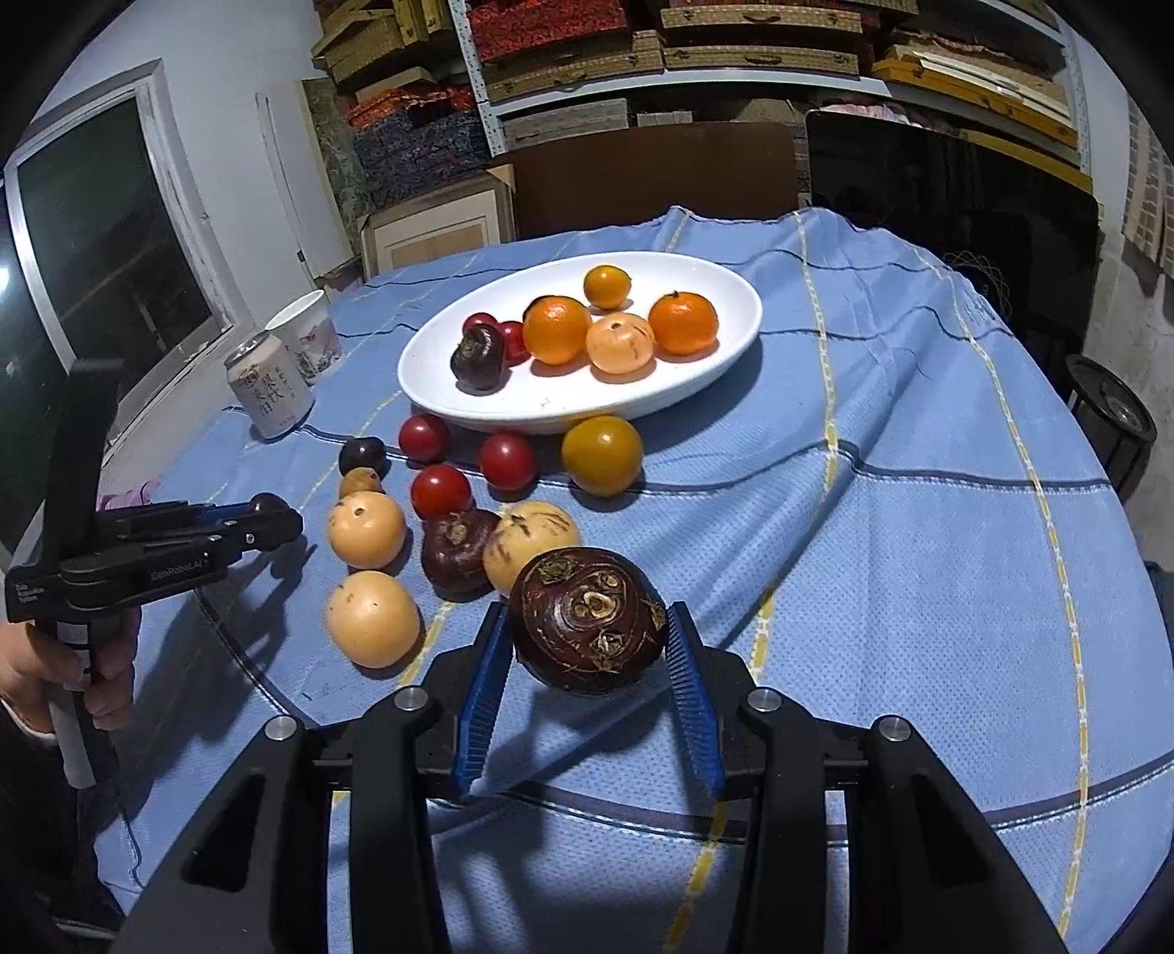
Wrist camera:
### Would shifting the yellowish fruit @ (373, 617) to the right, in the camera's view, reduce its clearance from the larger dark brown fruit @ (588, 630)?
yes

### Suppose the yellowish fruit @ (373, 617) got nudged directly away from the larger dark brown fruit @ (588, 630). Would it move to the right or left in the image?
left

